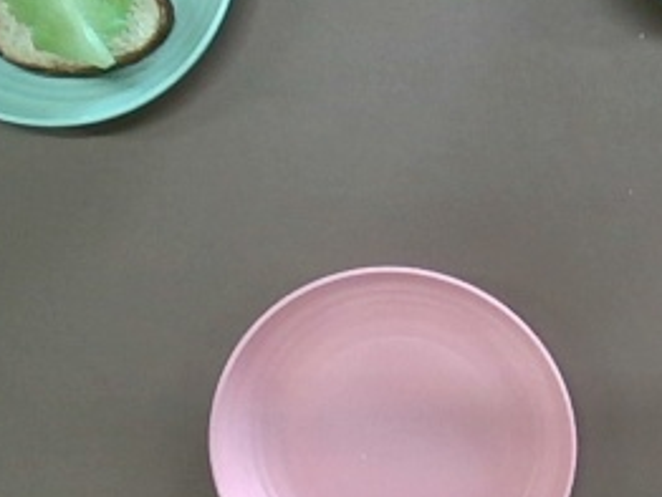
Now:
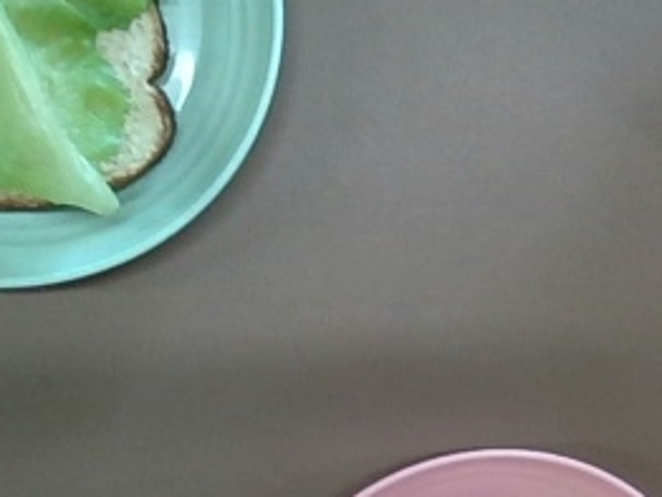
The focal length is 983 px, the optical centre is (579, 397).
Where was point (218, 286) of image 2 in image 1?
[203, 137]
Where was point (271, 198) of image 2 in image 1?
[242, 72]
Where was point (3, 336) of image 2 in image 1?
[56, 168]
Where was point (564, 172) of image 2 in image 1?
[464, 57]
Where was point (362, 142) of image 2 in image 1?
[309, 32]
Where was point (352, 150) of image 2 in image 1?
[301, 37]
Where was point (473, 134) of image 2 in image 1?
[393, 27]
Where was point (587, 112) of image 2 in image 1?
[482, 10]
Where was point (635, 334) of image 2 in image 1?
[521, 189]
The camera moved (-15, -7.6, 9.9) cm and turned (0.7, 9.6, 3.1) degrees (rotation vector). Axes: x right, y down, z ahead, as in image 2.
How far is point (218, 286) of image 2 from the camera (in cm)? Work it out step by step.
Match in image 1: (203, 137)
Lens distortion: small
Without the rotation = (203, 137) rotated by (-0.7, -9.6, -3.1) degrees = (-14, 155)
Disparity in x = -14 − 218 = -232 px
Pixels from centre = -14 − 579 = -593 px
Depth = (focal length × move right − pixels from centre × move ahead) / disparity = (983 × (-15) − (-593) × 9.9) / (-232) = (-14745 − (-5870.7)) / (-232) = -8874.3 / (-232) = 38.3 cm
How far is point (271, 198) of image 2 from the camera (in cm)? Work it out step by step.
Match in image 1: (242, 72)
Lens distortion: small
Without the rotation = (242, 72) rotated by (-0.7, -9.6, -3.1) degrees = (28, 85)
Disparity in x = 28 − 271 = -243 px
Pixels from centre = 28 − 579 = -551 px
Depth = (focal length × move right − pixels from centre × move ahead) / disparity = (983 × (-15) − (-551) × 9.9) / (-243) = (-14745 − (-5454.9)) / (-243) = -9290.1 / (-243) = 38.2 cm
